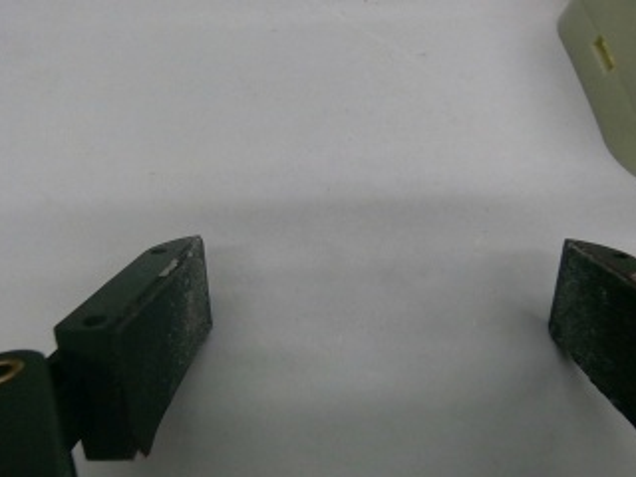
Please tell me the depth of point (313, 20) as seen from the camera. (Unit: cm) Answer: 15
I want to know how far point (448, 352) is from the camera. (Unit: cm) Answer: 10
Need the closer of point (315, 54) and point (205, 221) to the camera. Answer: point (205, 221)
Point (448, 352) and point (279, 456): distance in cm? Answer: 4
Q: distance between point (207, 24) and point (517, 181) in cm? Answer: 12
